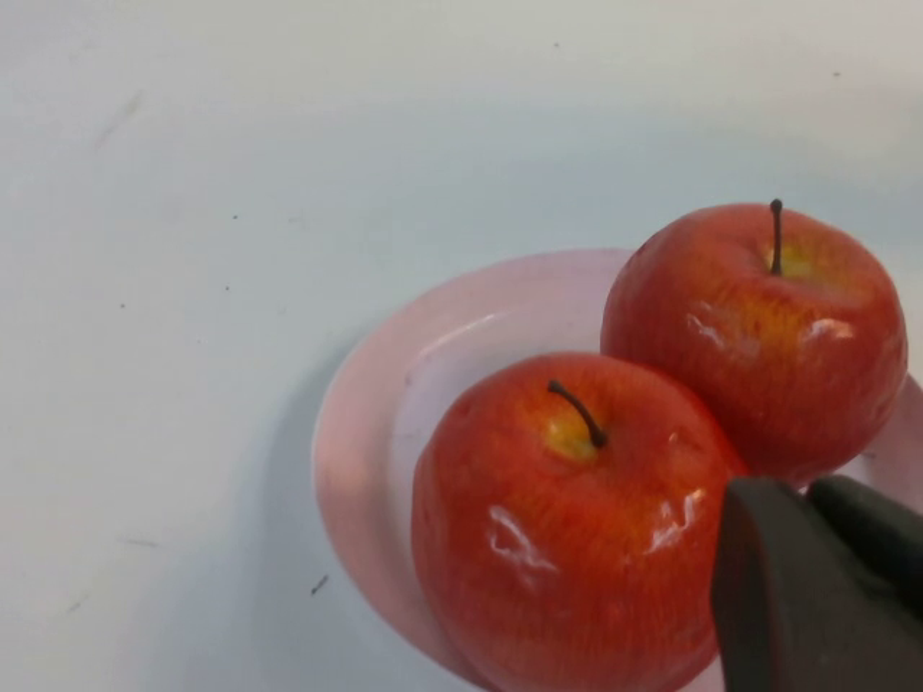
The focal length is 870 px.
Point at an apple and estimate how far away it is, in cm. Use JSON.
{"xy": [754, 303], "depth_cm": 21.1}
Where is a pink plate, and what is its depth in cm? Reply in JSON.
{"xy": [501, 313], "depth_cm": 32.0}
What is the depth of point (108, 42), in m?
0.533
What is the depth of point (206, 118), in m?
0.460
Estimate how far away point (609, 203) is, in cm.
38.3
